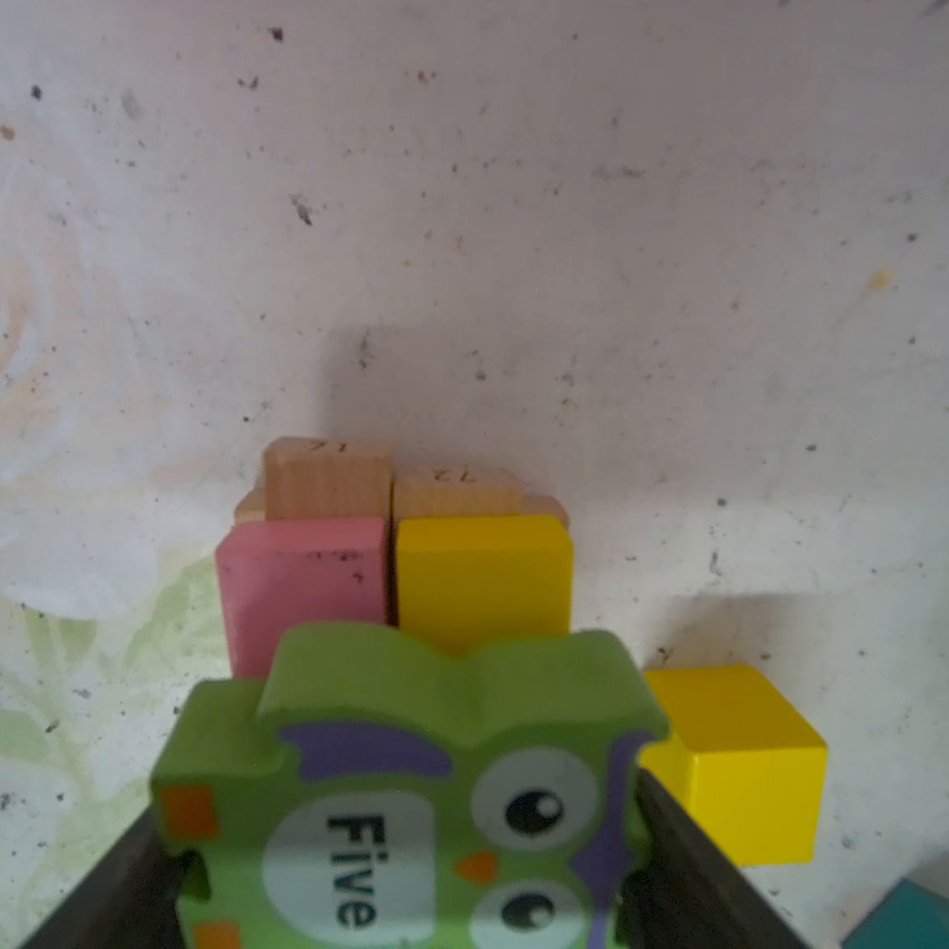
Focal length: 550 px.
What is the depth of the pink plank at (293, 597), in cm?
9.4
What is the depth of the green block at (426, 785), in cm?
7.3
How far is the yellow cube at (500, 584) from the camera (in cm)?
9.5
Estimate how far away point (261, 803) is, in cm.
7.4
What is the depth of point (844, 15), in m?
0.108
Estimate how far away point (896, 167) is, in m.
0.115
